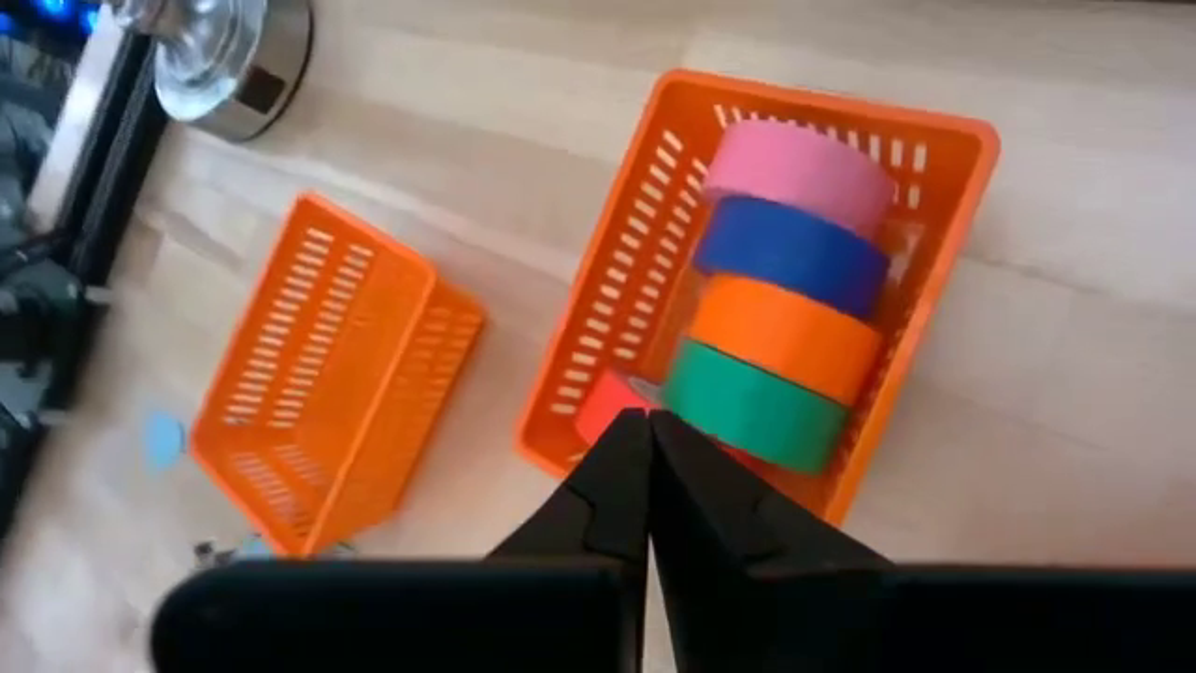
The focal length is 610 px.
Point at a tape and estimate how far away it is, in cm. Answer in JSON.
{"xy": [770, 243], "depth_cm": 18.8}
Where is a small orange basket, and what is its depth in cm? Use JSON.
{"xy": [359, 328], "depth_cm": 34.7}
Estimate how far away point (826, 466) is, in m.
0.195
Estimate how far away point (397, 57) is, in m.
0.371
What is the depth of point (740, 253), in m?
0.192
